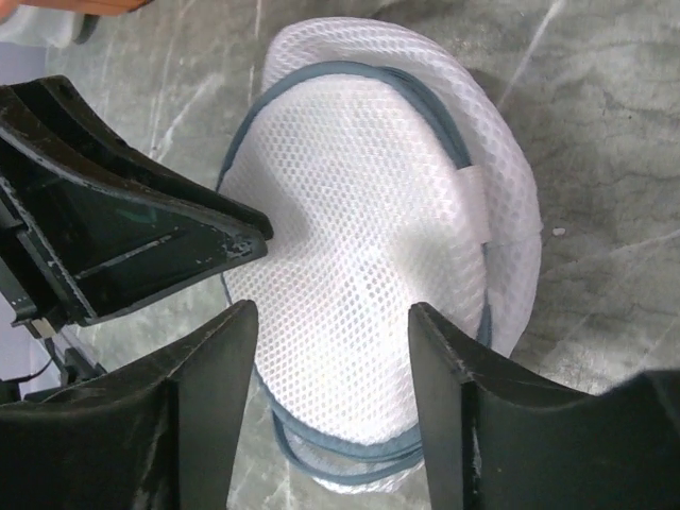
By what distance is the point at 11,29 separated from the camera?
0.476 m

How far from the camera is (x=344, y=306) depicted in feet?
0.632

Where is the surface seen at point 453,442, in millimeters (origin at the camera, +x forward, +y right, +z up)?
(80, 20, -33)

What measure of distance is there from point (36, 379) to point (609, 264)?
686mm

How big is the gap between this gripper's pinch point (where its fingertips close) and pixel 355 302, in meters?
0.040

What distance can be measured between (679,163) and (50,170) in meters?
0.218

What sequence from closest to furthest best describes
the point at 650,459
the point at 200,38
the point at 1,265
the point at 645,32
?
the point at 650,459 → the point at 645,32 → the point at 1,265 → the point at 200,38

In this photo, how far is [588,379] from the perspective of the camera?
0.163 meters

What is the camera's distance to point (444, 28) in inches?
7.80

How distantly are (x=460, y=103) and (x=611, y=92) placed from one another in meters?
0.054

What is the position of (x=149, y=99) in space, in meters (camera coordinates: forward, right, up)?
(0.409, -0.168, 0.138)

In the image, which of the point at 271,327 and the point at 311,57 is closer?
the point at 311,57

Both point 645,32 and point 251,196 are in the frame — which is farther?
point 251,196

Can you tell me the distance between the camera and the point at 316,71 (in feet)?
0.578

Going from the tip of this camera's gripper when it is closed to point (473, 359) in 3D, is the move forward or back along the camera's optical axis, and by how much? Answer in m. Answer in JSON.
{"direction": "back", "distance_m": 0.058}

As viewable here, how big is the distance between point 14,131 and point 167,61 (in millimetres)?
246

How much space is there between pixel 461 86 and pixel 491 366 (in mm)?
100

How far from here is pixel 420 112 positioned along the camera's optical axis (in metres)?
0.148

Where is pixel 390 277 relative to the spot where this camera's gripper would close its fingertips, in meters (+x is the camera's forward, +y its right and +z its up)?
(0.019, 0.021, 0.010)

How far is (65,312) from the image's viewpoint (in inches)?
7.81

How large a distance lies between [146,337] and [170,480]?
1.287ft

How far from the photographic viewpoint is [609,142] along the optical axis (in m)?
0.155

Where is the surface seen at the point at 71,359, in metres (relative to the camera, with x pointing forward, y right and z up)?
(0.568, -0.328, -0.128)

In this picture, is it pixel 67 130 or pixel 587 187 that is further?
pixel 67 130

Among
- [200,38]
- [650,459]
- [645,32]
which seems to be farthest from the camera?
[200,38]

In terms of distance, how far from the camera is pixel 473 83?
0.152m

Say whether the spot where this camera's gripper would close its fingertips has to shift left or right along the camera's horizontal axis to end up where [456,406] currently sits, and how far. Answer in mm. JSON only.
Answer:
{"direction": "right", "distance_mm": 22}
